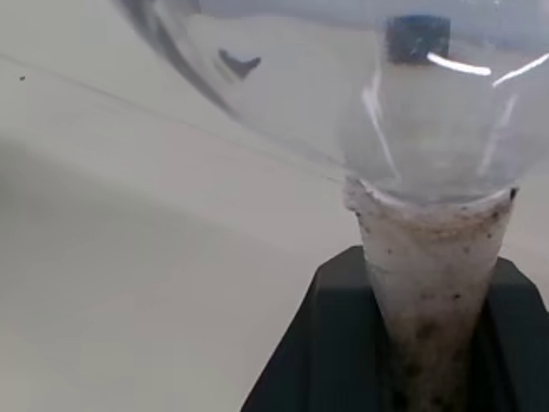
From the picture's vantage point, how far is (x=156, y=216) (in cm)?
20.8

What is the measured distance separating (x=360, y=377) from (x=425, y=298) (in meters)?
0.011

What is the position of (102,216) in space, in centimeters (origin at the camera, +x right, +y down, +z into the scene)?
(-5.3, 0.3, 21.1)

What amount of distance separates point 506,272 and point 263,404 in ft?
0.108

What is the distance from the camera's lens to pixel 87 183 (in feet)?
0.745

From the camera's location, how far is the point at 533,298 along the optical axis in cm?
7.1

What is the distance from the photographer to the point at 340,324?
0.068 metres

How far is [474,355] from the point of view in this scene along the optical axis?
0.071m

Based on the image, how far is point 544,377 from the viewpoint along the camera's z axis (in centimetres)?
6.1

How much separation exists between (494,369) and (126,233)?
154 mm

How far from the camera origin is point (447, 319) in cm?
6.8

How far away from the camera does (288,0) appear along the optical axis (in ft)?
0.301

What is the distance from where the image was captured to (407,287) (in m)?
0.067

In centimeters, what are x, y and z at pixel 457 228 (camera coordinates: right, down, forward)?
(1.8, 0.2, 6.3)

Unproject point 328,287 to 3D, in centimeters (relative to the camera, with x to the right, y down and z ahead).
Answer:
(0.6, 0.9, 7.4)
